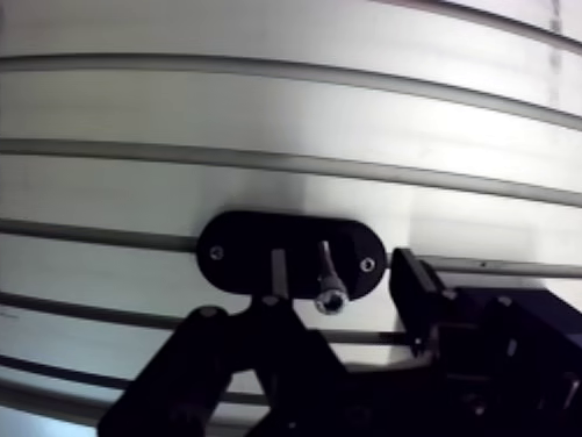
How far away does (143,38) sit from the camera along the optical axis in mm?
218

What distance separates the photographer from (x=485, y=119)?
239mm

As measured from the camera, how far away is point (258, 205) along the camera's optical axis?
0.790ft

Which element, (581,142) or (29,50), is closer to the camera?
(29,50)

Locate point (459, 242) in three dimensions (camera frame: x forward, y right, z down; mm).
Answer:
(254, 101, 14)

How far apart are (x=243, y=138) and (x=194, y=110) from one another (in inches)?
1.19

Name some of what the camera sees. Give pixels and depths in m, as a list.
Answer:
- black oval holder [238,250]: 0.235 m

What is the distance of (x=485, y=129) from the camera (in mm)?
241

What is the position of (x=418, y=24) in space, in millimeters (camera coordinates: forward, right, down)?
(225, 72, -108)

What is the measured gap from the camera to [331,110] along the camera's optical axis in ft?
0.765

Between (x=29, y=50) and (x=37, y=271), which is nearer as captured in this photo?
(x=29, y=50)

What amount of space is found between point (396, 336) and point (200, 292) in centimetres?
12.4

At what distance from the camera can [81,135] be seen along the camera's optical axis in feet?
0.743

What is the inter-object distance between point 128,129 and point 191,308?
10.8cm

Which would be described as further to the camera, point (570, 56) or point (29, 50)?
point (570, 56)

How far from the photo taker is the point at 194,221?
0.241 metres

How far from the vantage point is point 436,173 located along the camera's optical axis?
248mm
